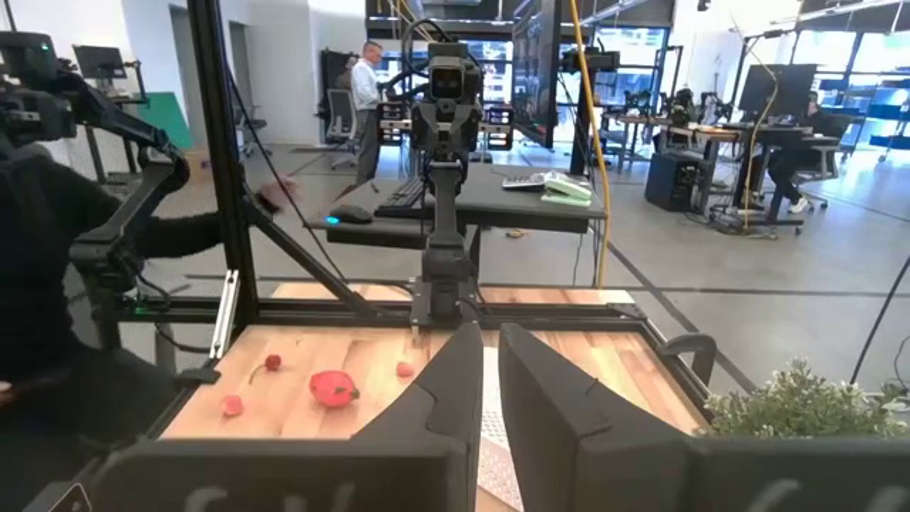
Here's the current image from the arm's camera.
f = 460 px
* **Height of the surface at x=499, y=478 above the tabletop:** 0 mm
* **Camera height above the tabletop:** 411 mm
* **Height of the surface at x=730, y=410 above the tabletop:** 151 mm
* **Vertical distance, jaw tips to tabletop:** 355 mm
